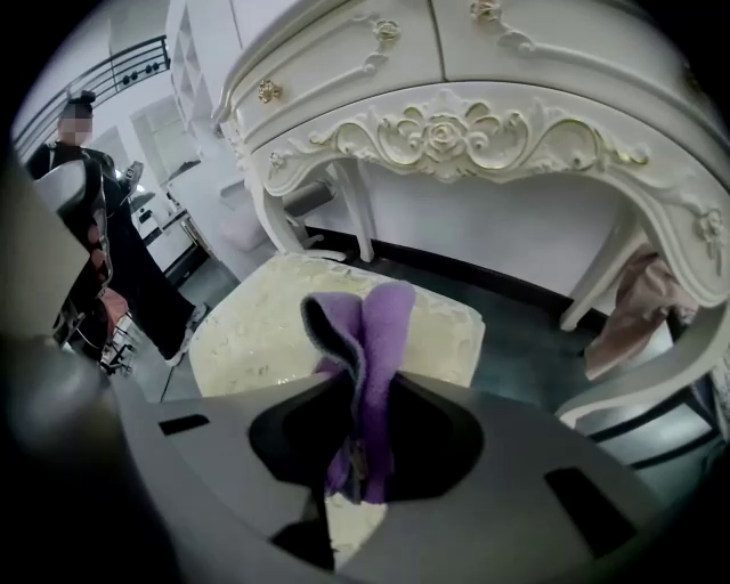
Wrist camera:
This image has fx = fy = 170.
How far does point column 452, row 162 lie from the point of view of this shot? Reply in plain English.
Roughly 0.124 m.
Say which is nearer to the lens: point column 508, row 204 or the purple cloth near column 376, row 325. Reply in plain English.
That would be the purple cloth near column 376, row 325.
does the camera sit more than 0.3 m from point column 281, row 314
nope
